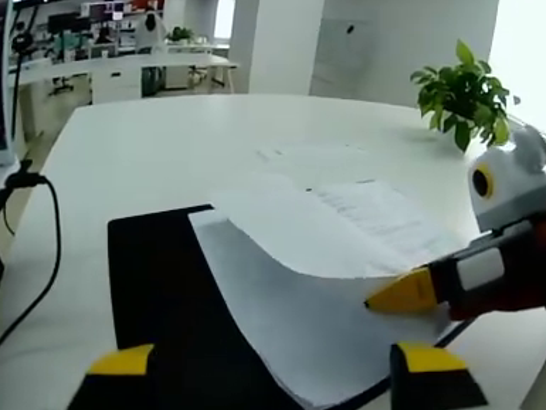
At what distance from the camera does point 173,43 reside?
468.0cm

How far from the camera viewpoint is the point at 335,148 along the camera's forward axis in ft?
2.29

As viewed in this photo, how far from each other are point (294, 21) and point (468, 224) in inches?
111.44

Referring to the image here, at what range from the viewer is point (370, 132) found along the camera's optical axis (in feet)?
2.91

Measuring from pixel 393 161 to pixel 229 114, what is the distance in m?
0.48

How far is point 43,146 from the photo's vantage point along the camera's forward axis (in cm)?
229.0

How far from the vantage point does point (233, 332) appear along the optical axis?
250 mm

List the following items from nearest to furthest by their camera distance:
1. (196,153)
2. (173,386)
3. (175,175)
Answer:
(173,386) → (175,175) → (196,153)

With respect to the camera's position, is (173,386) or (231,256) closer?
(173,386)

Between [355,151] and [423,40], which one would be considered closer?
[355,151]

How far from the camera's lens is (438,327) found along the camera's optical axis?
0.26m

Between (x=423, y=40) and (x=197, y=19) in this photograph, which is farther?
(x=197, y=19)

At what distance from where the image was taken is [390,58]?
2.69 m

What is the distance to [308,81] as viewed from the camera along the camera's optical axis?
121.12 inches

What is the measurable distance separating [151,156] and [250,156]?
19.6cm

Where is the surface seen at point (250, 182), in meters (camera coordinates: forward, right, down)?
(0.491, -0.037, -0.037)

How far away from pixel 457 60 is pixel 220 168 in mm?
2666

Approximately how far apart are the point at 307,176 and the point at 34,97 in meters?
3.18

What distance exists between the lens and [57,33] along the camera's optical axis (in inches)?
141.71

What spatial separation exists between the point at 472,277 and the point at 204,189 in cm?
38.8

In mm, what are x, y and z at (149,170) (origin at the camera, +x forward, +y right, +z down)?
(490, -216, -60)

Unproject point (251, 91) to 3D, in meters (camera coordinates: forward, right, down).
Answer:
(2.838, -0.214, -1.135)

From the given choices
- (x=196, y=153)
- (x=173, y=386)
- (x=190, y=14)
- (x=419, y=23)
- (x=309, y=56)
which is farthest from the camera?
(x=190, y=14)
